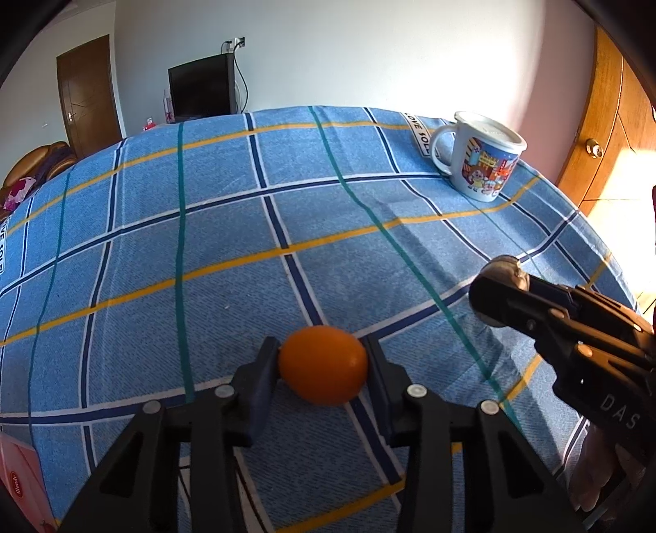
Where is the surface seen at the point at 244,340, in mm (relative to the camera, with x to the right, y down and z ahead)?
(-41, 32, 127)

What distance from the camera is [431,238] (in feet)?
0.638

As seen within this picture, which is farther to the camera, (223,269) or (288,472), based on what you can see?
(223,269)

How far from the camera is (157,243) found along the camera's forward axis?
0.558 ft

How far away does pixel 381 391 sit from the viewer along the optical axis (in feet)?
0.264

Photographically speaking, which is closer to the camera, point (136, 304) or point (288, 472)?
point (288, 472)

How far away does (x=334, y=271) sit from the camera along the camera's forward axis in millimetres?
164

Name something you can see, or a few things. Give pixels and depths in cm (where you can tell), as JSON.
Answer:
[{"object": "lidded white cartoon mug", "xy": [482, 160], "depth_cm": 21.9}, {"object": "orange", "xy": [324, 369], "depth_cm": 9.4}, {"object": "blue checked tablecloth", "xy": [205, 246], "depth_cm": 17.1}, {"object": "pink box", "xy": [21, 480]}]

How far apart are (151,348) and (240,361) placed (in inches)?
2.23

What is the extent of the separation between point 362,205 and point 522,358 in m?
0.182

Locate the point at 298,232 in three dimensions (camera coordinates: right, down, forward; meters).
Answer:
(-0.017, -0.037, 0.187)

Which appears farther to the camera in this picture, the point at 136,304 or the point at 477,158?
the point at 477,158

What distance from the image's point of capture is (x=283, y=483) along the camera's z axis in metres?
0.084

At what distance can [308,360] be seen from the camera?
96 millimetres

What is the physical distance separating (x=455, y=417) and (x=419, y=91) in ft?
3.812

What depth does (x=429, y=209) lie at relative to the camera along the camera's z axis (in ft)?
0.735

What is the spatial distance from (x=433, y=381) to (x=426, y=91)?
114.3 cm

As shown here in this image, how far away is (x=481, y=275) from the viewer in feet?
0.351
